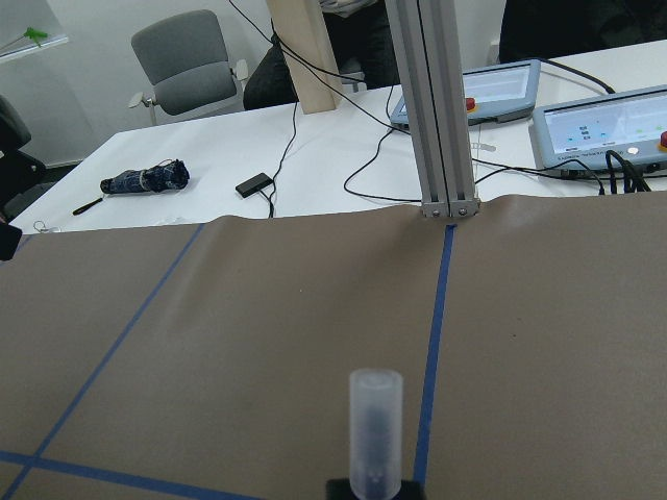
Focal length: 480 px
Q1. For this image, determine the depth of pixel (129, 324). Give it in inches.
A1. 25.0 in

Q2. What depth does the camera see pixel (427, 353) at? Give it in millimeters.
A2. 469 mm

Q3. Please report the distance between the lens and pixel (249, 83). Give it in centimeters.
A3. 150.2 cm

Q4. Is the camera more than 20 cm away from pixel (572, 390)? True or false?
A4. true

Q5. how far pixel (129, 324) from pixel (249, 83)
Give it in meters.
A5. 1.063 m

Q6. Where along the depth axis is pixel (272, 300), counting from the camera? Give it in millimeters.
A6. 592 mm

